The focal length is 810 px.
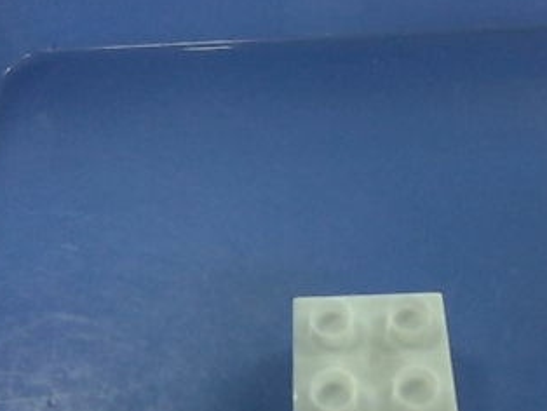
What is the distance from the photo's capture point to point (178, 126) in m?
0.233

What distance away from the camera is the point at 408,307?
16.4cm

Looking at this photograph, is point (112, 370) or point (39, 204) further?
point (39, 204)

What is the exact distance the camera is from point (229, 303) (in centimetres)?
19.6

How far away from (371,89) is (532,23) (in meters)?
0.057

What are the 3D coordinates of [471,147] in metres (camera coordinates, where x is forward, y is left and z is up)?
(0.221, -0.055, 0.016)

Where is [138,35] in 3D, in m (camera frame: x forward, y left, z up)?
(0.252, 0.040, 0.051)

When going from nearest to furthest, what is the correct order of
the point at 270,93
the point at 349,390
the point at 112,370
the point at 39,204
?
1. the point at 349,390
2. the point at 112,370
3. the point at 39,204
4. the point at 270,93

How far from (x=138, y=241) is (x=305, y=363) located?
0.067 m

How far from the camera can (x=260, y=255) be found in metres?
0.204

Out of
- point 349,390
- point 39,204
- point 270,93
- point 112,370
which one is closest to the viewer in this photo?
point 349,390

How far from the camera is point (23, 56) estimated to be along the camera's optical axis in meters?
0.252

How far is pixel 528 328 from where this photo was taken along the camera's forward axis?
185mm

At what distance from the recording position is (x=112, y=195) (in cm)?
21.9

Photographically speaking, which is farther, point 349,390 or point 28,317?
point 28,317

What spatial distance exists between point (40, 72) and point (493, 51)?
0.447ft

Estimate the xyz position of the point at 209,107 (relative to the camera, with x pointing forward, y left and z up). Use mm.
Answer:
(237, 18, 28)

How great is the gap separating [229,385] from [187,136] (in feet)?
0.257

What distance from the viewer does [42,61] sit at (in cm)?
25.3

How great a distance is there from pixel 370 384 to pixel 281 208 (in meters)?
0.068

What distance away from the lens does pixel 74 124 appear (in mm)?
236

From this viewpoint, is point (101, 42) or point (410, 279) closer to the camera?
point (410, 279)

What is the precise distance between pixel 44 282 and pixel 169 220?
0.034 metres
